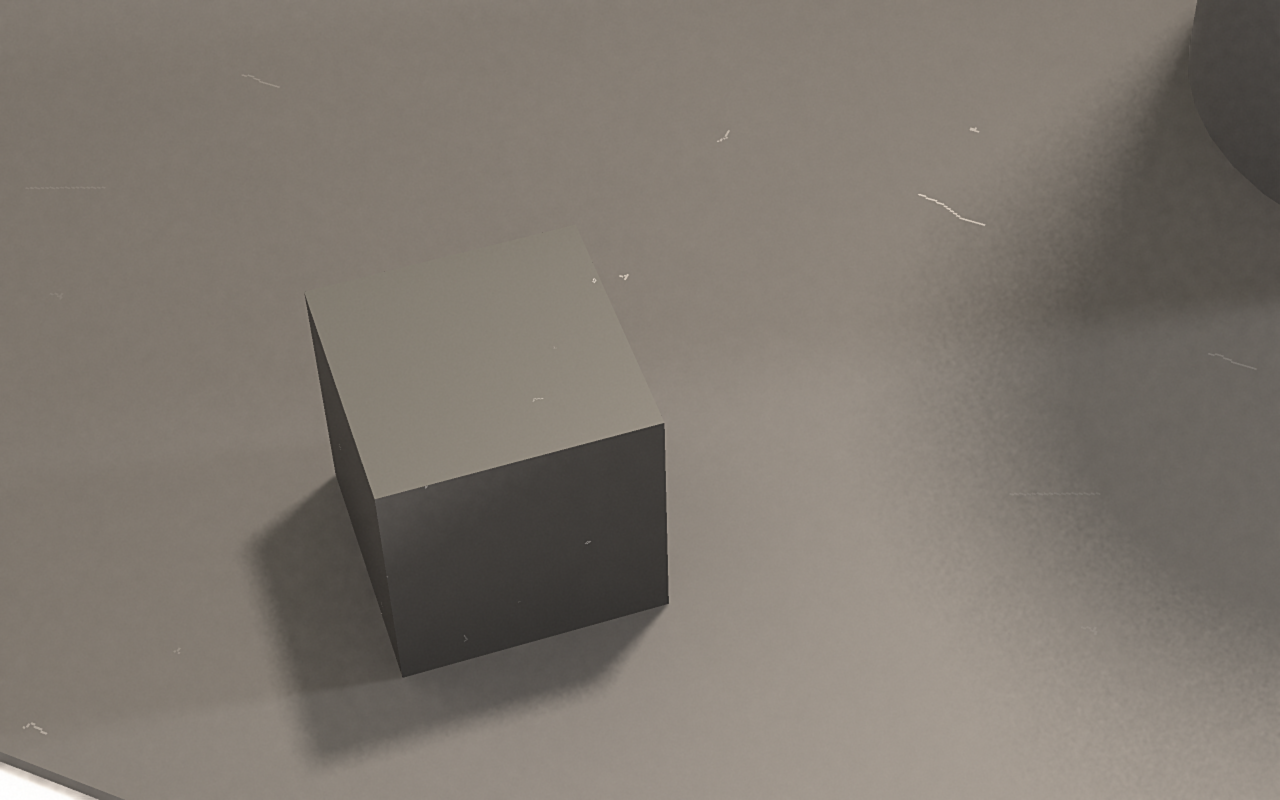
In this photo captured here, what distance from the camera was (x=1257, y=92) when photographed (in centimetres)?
40.9

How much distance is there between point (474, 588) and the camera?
0.349 metres

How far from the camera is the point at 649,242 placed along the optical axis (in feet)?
1.359

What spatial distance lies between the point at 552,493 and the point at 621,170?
99mm

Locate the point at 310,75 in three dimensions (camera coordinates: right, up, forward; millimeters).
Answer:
(-56, 55, 443)

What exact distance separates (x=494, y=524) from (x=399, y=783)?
0.124 ft

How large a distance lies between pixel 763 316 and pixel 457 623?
0.079 m

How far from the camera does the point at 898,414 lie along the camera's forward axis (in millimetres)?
389

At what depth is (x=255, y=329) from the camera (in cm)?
40.3

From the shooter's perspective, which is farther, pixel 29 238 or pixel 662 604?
pixel 29 238

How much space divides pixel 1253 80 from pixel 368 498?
0.162 m

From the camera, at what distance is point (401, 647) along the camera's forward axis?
354 millimetres

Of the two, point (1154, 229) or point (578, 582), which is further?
point (1154, 229)

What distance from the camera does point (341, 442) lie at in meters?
0.358

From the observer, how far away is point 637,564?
1.172ft

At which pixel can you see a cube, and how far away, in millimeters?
[493, 448], 335 millimeters

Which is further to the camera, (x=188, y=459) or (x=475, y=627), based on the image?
(x=188, y=459)

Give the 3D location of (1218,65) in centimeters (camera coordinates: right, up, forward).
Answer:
(9.3, 5.4, 41.8)
